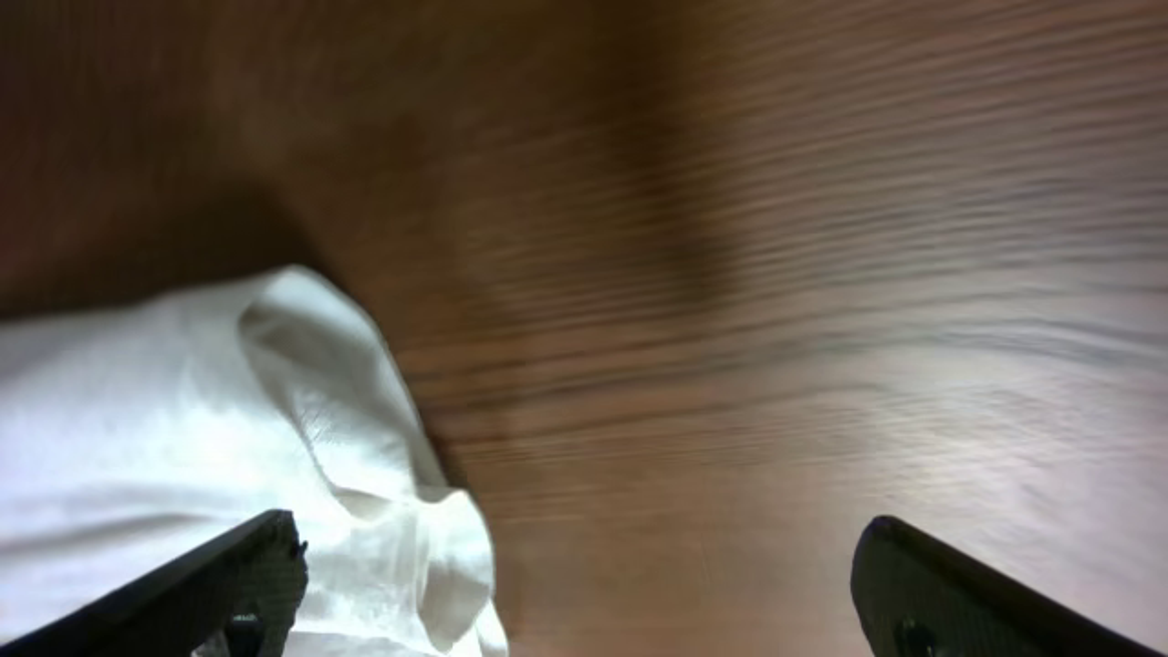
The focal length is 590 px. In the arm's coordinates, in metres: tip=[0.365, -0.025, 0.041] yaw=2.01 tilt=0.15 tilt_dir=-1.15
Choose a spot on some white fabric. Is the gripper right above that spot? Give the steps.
White fabric: at (208, 407)
Spot straight below the gripper: (613, 377)
Error right in the image ≈ -0.094 m
Error up in the image ≈ -0.005 m
Image right, in the arm's axes = (cos(yaw), sin(yaw)) = (cos(2.01), sin(2.01)) = (-0.425, 0.905)
Image up, in the arm's axes = (-sin(yaw), cos(yaw)) = (-0.905, -0.425)
Move = error right × image right + error up × image up = -0.094 × (-0.425, 0.905) + (-0.005) × (-0.905, -0.425) = (0.044, -0.083) m
Target = tip + move = (0.365, -0.025) + (0.044, -0.083) = (0.409, -0.108) m
Distance to move = √(0.044² + (-0.083)²) = 0.094 m
Lined up (within 0.02 m)? 0.094 ≥ 0.02, so no
